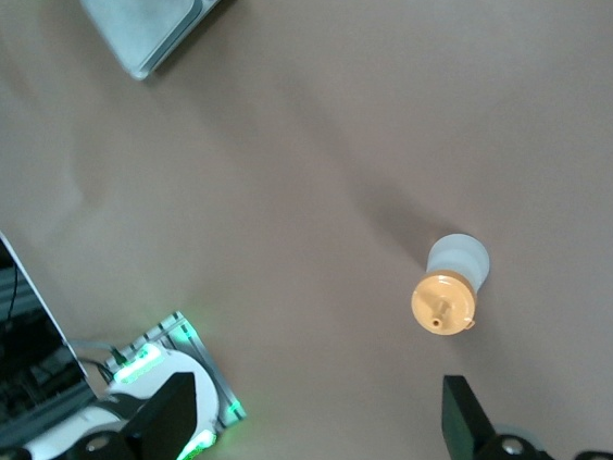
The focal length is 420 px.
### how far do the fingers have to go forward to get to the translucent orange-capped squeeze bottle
0.185 meters

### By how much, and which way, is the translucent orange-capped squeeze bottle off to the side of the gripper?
right 0.090 meters

